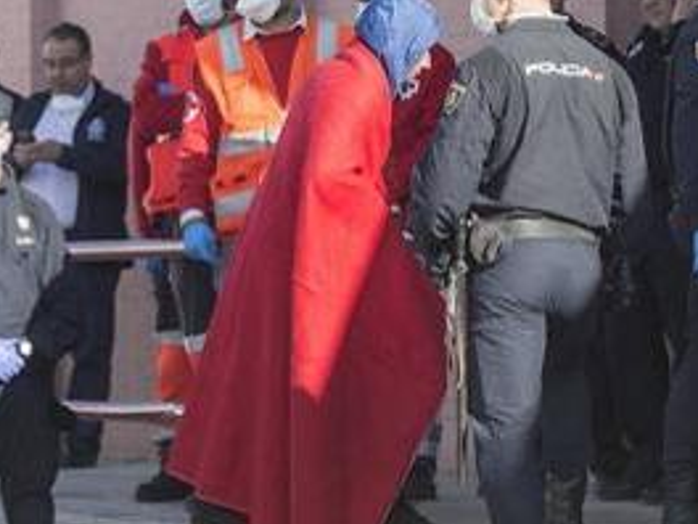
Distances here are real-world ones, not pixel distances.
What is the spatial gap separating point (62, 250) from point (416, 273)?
1.44m

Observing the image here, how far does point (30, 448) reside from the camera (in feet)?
38.0

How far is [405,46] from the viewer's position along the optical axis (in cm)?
1044

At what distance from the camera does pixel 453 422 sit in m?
14.2

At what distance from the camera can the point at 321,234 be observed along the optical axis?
10.5m

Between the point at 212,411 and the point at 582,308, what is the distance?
4.78ft

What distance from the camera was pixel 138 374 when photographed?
17000mm

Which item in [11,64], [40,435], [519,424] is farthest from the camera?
[11,64]

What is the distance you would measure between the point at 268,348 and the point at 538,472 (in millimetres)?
1287

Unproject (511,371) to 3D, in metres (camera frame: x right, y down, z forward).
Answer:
(0.44, 0.29, 9.57)

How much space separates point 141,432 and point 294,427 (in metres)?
6.47

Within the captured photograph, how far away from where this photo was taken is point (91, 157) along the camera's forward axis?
50.1 ft

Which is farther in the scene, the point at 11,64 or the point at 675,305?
the point at 11,64

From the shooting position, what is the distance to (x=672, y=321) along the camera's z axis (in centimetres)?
1185

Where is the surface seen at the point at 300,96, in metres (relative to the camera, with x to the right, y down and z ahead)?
(-0.14, -0.49, 10.58)

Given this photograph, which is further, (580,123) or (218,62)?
(218,62)

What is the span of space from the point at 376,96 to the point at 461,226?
938mm

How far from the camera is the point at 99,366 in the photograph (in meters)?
15.2

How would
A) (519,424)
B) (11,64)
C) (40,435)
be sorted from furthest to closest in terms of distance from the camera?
(11,64)
(40,435)
(519,424)

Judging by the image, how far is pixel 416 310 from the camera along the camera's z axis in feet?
34.7

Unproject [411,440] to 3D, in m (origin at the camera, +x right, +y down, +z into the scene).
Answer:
(0.18, 0.52, 10.50)

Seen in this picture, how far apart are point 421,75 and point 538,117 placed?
4.35 ft

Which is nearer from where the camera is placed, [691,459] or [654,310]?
[691,459]
